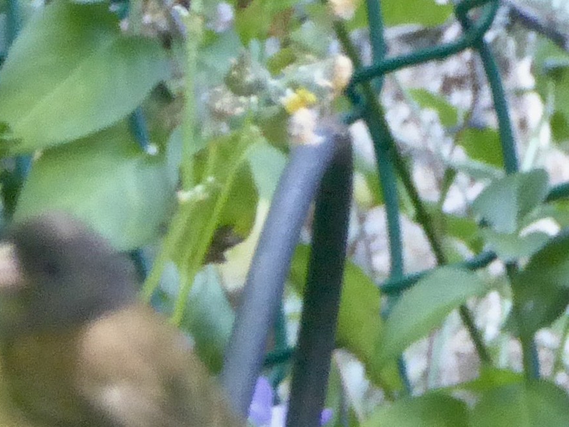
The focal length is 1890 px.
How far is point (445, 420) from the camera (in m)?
0.72
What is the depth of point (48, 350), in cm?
52.6
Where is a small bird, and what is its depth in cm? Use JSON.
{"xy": [109, 398], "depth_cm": 48.5}
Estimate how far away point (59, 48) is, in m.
0.72
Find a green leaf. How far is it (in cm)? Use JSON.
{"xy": [101, 187], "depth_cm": 70.3}
